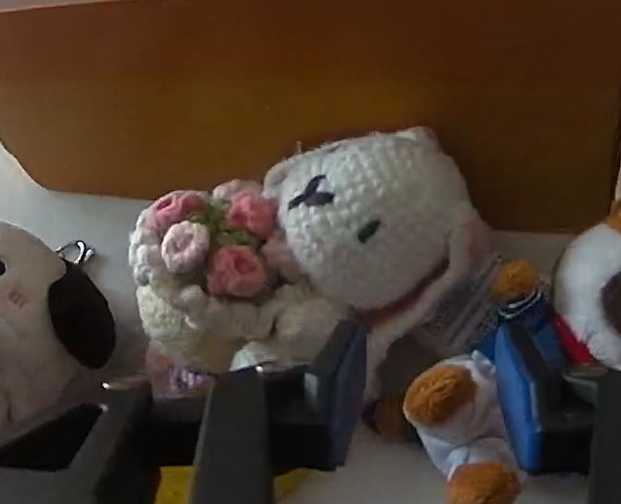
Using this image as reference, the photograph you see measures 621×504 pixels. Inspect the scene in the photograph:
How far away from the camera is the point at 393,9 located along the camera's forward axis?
7.88 inches

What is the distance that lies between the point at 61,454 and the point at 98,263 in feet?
0.827

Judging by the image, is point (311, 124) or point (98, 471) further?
point (311, 124)

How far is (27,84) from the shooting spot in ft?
0.948

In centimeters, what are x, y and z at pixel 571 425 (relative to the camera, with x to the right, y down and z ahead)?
(3.4, 2.4, 8.8)

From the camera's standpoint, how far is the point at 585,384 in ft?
0.300

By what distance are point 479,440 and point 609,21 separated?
0.409 feet

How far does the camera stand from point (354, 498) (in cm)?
22.7

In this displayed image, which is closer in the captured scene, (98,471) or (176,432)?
(98,471)

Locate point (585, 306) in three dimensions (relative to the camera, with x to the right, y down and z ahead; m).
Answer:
(0.077, 0.017, 0.186)

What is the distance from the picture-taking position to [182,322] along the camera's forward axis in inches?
8.80

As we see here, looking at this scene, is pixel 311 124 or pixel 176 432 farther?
pixel 311 124

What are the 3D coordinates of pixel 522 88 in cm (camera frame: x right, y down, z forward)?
(6.7, -5.2, 20.9)

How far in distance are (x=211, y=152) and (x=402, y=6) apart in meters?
0.117

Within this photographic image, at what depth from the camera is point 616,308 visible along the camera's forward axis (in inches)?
7.09

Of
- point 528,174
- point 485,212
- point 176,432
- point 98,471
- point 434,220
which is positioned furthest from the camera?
point 485,212

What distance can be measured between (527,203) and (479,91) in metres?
0.059

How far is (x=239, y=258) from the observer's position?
211 mm

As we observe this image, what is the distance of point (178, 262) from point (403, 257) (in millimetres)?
68

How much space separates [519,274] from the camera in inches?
7.69

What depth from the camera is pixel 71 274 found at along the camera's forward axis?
0.873ft

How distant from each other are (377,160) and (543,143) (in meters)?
0.063

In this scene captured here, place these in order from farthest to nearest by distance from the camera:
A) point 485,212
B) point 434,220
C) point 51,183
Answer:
point 51,183 → point 485,212 → point 434,220
